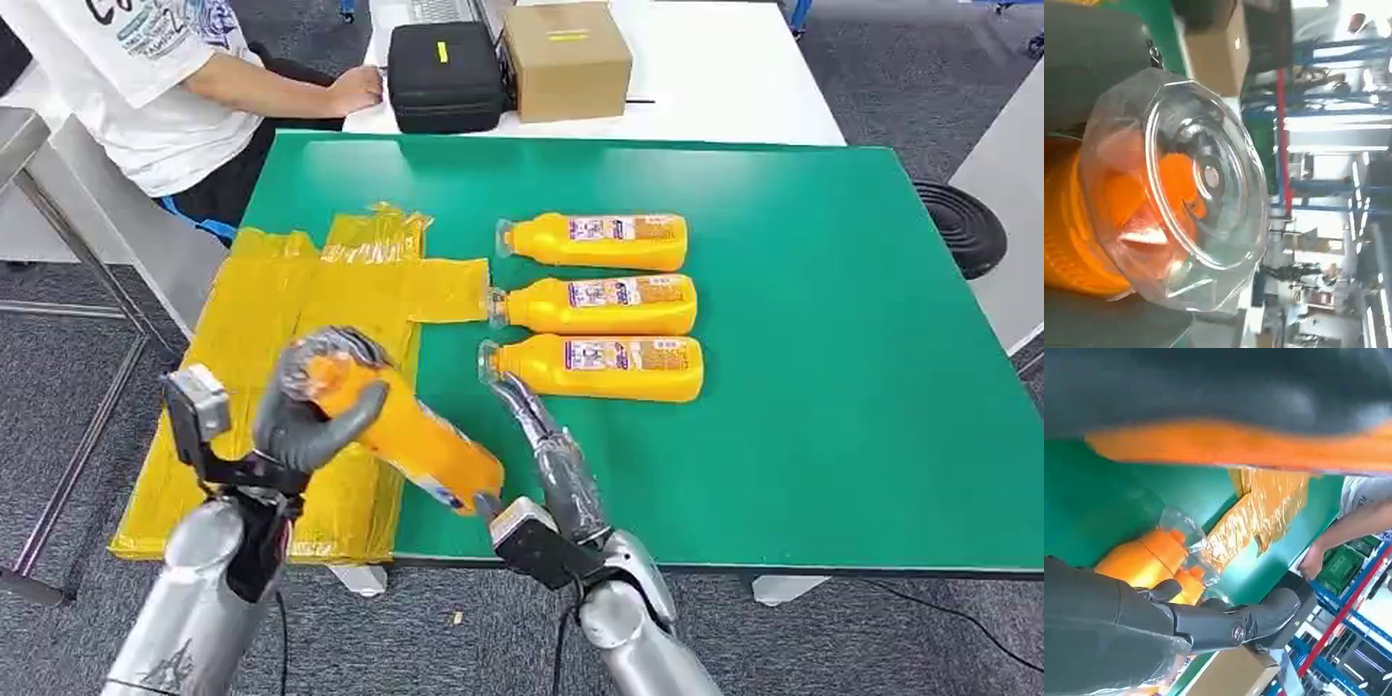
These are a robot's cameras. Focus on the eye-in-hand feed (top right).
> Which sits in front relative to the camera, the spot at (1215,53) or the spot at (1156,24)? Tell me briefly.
The spot at (1156,24) is closer to the camera.
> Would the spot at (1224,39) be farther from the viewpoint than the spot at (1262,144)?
no
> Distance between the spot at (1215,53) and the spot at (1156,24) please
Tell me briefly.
Somewhere around 19.6 centimetres.
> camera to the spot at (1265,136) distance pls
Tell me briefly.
Estimated at 286.1 centimetres.
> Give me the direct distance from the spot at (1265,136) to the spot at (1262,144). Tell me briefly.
Best guess: 7.6 centimetres.
